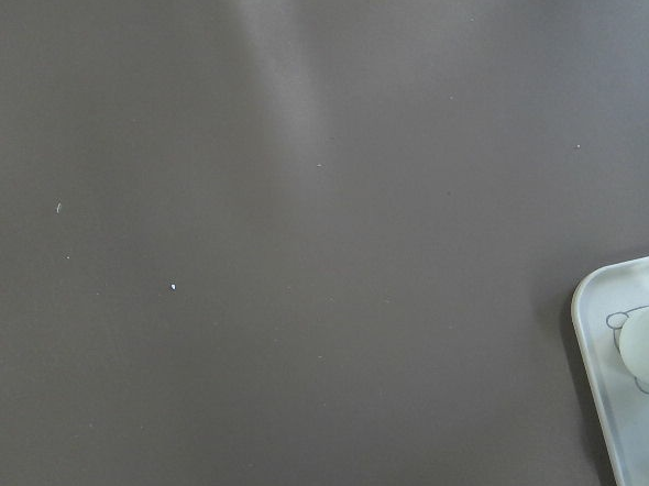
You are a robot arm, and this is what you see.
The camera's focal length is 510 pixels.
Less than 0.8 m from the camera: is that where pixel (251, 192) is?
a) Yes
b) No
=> a
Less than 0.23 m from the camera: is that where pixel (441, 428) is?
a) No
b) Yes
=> a
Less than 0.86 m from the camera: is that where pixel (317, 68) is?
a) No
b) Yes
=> b
